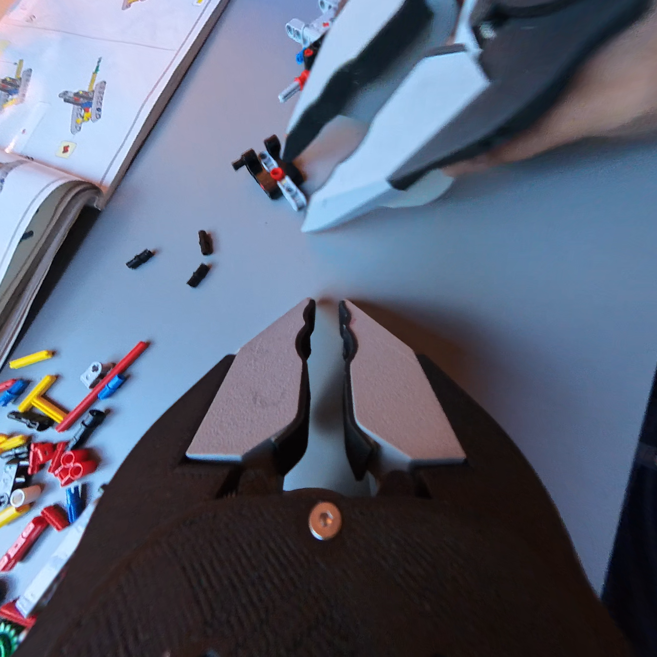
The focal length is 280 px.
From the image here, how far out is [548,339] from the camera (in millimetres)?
140

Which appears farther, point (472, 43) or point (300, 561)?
point (472, 43)

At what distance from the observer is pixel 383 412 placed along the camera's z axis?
0.246 ft

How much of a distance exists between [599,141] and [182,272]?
26.3 cm

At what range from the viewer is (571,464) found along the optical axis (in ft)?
0.413

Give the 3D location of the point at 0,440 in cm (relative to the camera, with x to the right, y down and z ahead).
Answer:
(-17.9, 6.1, 15.1)

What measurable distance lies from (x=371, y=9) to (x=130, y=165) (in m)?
0.181

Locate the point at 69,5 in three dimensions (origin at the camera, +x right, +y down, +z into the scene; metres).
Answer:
(-0.225, -0.280, 0.240)

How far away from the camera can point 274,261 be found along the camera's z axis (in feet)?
0.547

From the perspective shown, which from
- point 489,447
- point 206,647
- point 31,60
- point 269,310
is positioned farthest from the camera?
point 31,60

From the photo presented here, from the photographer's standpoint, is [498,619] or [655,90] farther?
[655,90]

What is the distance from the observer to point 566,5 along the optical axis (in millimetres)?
72

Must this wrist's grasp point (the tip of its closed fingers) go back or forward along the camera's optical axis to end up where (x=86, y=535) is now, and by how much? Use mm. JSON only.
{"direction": "back", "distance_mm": 101}

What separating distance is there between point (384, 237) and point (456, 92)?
0.251 ft

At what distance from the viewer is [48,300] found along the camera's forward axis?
175mm

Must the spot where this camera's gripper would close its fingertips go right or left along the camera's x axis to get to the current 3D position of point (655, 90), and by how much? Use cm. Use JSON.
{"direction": "right", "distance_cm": 11.0}

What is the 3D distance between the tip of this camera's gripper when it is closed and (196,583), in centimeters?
12.4

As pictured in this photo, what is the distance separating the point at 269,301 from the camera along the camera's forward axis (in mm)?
161

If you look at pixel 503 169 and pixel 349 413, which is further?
pixel 503 169

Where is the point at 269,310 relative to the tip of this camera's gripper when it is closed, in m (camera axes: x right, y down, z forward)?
(-0.034, 0.005, 0.007)

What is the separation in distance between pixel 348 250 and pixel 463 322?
0.076m

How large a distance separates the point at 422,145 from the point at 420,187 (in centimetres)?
4.1

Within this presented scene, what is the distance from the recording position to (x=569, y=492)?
12.3cm

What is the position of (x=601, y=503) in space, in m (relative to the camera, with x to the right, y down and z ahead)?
(0.120, 0.077, 0.121)

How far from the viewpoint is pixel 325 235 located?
16.7 centimetres

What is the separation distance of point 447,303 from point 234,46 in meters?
0.257

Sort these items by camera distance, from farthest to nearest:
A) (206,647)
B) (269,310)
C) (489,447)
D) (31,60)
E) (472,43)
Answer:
(31,60) → (269,310) → (472,43) → (489,447) → (206,647)
